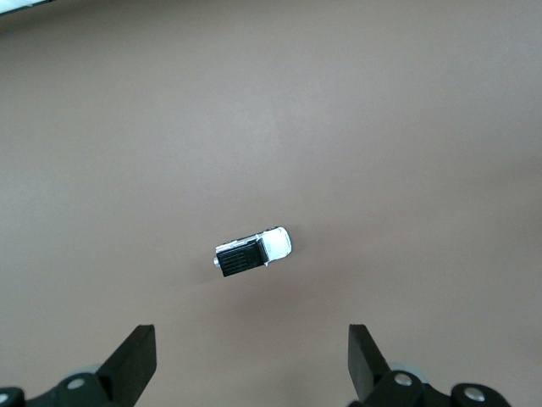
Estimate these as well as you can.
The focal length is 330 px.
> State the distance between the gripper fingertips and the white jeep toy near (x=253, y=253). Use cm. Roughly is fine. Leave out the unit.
37
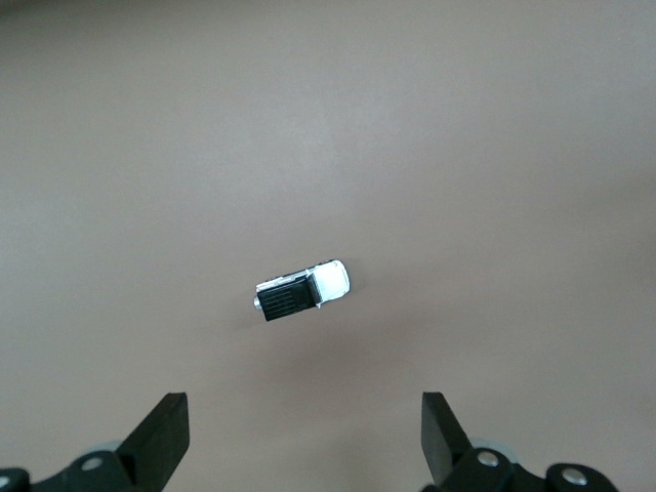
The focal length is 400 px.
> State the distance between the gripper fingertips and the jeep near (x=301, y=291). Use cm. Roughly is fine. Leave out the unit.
36
